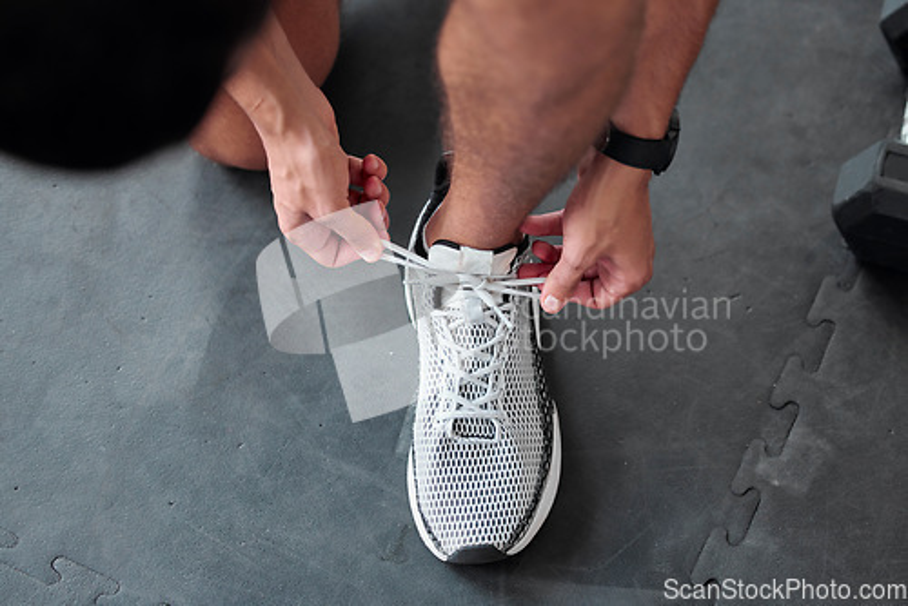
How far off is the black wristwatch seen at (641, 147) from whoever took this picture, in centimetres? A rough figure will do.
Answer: 73
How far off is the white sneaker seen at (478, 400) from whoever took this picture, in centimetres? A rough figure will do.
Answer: 84
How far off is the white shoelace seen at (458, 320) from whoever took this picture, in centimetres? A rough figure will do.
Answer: 84
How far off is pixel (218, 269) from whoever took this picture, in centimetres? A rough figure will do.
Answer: 94
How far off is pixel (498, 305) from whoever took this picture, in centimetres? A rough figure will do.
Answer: 84
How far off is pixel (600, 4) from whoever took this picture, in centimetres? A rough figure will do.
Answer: 58
